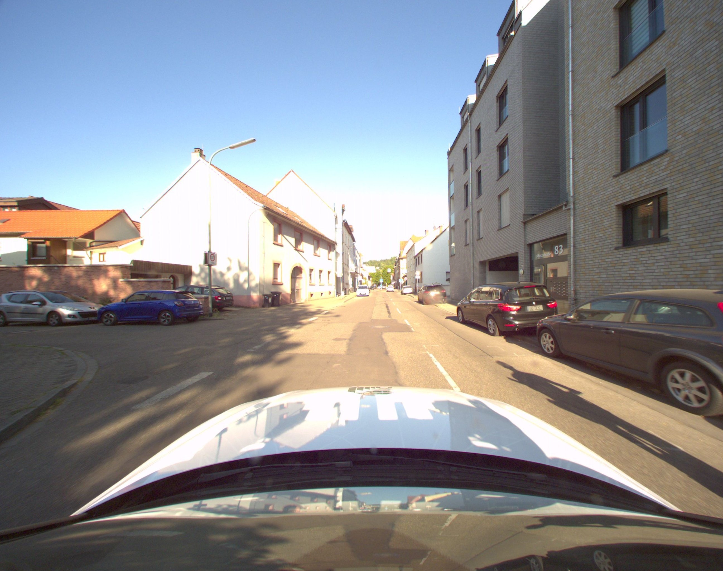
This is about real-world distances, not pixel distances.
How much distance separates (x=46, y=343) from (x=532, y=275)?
17686mm

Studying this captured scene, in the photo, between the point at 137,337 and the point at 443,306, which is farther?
the point at 443,306

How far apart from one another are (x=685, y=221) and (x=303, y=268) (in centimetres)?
2293

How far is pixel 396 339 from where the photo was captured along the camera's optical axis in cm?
761

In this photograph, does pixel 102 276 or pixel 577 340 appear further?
pixel 102 276

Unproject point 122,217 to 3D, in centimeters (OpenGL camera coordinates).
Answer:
(-1986, 531, -2204)

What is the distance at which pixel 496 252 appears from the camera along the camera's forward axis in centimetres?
1608

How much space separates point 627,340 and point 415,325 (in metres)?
6.67

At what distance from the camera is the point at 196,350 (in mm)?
6458

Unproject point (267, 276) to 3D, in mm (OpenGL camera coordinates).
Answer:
(-7005, 541, -19114)

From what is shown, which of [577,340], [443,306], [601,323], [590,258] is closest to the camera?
[601,323]

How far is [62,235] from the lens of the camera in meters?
18.6

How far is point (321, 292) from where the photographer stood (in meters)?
29.0

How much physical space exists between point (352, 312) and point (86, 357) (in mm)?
11258

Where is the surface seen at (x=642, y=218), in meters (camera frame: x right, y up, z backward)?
(8.10, 1.90, -7.93)

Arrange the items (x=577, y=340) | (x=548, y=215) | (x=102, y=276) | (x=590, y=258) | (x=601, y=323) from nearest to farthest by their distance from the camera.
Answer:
(x=601, y=323)
(x=577, y=340)
(x=590, y=258)
(x=548, y=215)
(x=102, y=276)

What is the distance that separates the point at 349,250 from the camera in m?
50.8

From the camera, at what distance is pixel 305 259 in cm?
2543

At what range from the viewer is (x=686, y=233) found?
6.14 metres

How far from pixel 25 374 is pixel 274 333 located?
518cm

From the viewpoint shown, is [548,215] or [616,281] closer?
[616,281]

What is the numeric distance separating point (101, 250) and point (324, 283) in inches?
711

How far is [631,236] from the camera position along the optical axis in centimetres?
779
